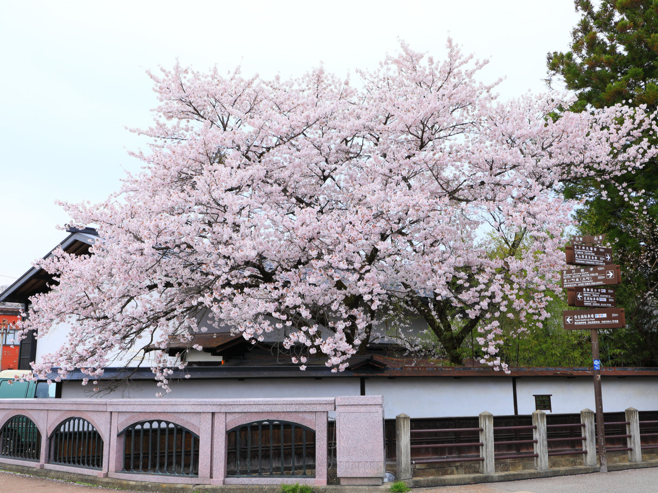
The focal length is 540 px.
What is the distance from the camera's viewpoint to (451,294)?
47.7 feet

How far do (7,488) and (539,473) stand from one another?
10.1 metres

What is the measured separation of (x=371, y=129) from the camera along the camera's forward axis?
53.2 ft

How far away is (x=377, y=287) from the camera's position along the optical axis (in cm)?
1305

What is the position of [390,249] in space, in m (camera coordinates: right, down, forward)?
(1.57, 0.07, 13.92)

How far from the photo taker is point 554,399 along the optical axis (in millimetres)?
14797

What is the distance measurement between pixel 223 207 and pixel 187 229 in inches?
42.0

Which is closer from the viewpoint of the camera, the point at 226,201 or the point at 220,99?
the point at 226,201

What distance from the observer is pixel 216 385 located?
14471 millimetres

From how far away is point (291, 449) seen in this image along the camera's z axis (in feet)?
30.7

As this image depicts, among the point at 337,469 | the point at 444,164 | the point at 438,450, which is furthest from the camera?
the point at 444,164

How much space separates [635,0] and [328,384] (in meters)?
19.8

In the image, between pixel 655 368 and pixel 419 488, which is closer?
pixel 419 488

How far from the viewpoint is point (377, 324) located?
699 inches

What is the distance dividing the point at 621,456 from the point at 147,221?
12.8 m

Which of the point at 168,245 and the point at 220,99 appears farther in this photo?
the point at 220,99

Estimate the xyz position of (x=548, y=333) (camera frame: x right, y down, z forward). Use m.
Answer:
(8.41, 3.34, 20.74)

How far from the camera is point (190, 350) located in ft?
58.0

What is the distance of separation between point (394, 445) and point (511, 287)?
367 inches

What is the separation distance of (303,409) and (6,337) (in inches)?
2109

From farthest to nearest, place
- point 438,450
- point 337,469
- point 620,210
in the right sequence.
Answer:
point 620,210, point 438,450, point 337,469

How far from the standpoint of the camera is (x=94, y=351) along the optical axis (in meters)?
14.3

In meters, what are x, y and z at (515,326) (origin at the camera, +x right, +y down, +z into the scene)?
(6.76, 2.89, 19.55)
